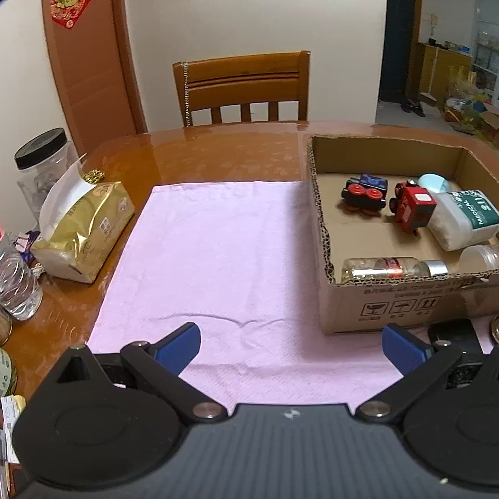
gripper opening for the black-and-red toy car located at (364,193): 51 millimetres
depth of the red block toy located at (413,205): 273 millimetres
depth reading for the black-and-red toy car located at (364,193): 318 millimetres
